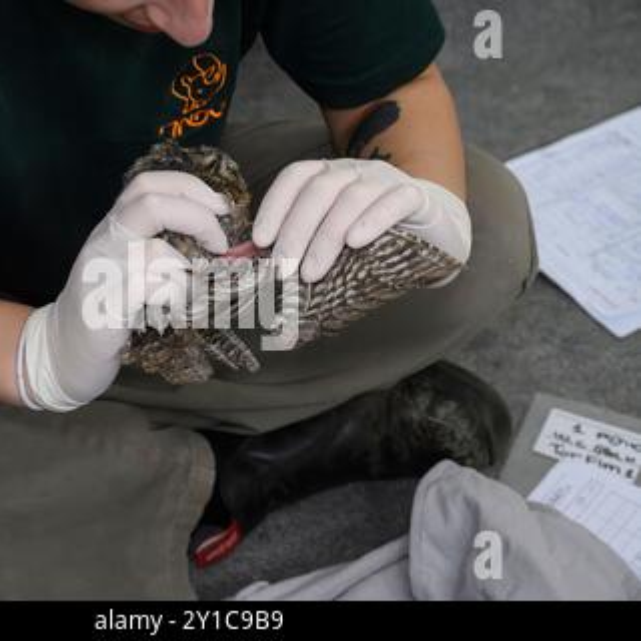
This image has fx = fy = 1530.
Prompt: The spot at (307, 527) or the white latex glove @ (121, 291), farther from camera?
Response: the spot at (307, 527)

Prompt: Can you tell how far the small owl is from the camera?
Response: ~98.3 centimeters

Prompt: distance the white latex glove @ (121, 291) and the small owl @ (255, 281)
Response: ~8.8 centimeters

Prompt: Can you tell if the spot at (219, 263) is closer to the camera than the spot at (163, 451)?
Response: yes

Prompt: How far does the camera sit from the spot at (277, 451)?
Response: ~124.3 centimeters

Prompt: how far between the spot at (307, 527) and the spot at (163, 451)
Response: ~18.9 centimeters

